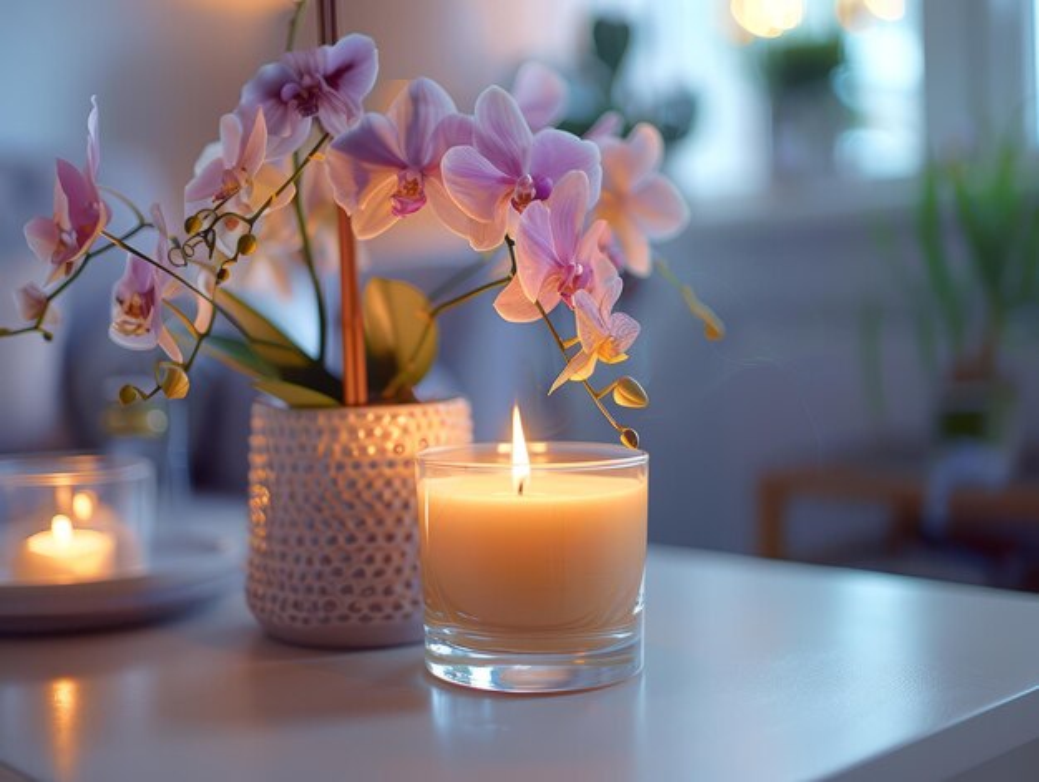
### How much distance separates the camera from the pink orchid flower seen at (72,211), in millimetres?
757 mm.

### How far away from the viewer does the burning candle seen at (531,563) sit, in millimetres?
745 mm.

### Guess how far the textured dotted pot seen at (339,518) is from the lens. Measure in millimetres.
817 mm.

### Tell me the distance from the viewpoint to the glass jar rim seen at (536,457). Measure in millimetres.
809 mm.

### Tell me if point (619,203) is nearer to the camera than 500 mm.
No.

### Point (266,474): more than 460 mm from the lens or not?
Yes.

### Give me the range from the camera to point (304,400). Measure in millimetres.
827 mm.

